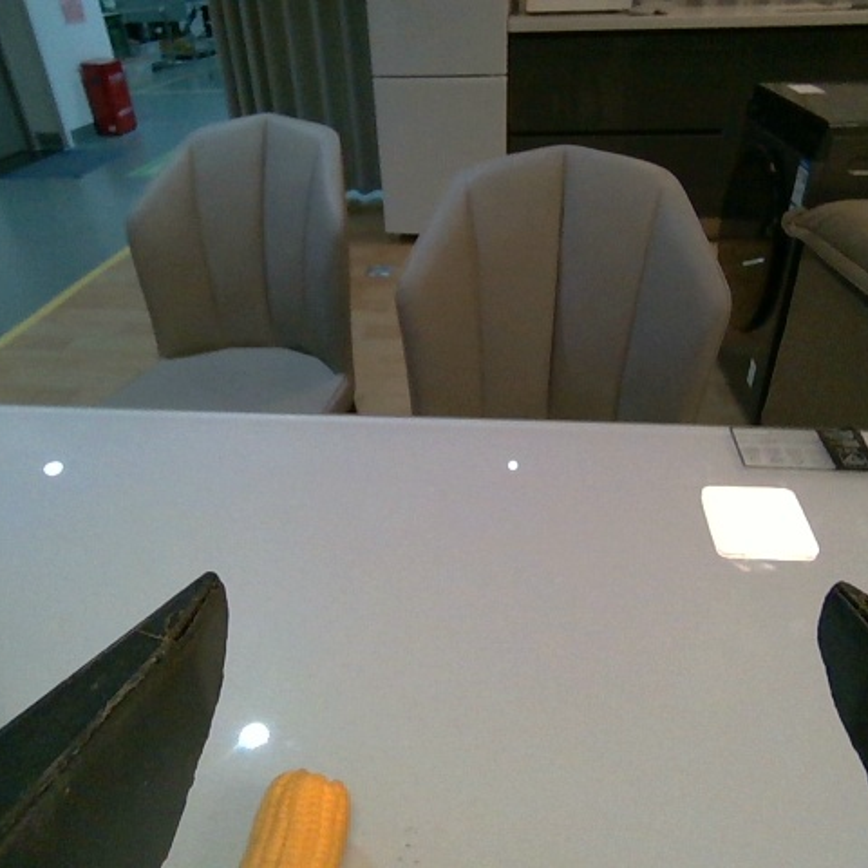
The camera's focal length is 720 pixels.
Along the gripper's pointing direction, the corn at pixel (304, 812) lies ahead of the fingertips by 15 cm.
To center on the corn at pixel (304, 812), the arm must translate left.
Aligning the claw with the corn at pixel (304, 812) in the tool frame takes 9 cm left and 29 cm down.
